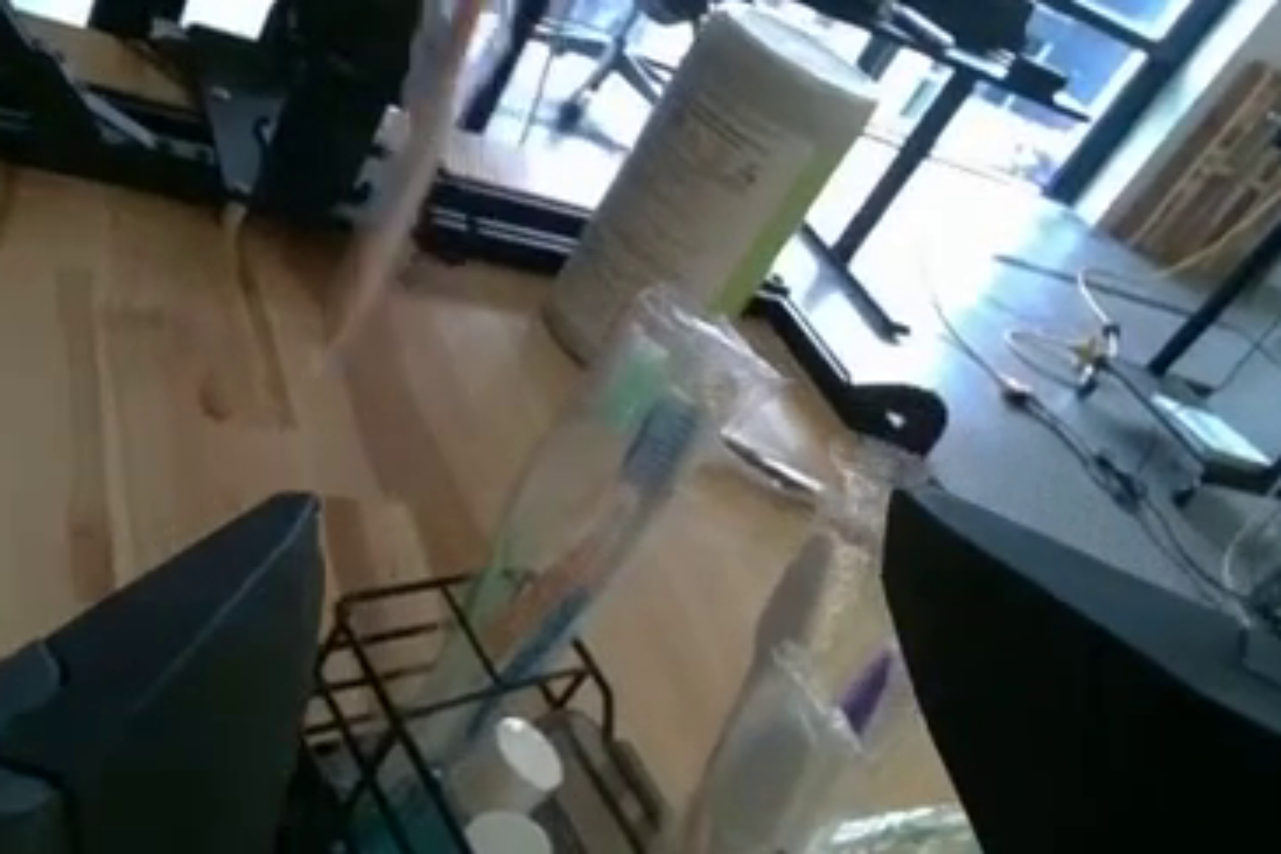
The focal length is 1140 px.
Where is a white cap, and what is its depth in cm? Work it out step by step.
Location: (505, 775)
Opposite edges: (464, 818), (543, 738)
Apparent span = sqrt((543 - 464)**2 + (818 - 738)**2) = 112 px
True span ~ 2.8 cm
Depth = focal length * true span / apparent span = 1140 * 2.8 / 112 = 28.5 cm
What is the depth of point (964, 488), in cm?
272.6
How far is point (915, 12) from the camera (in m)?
2.783
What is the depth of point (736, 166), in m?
0.599
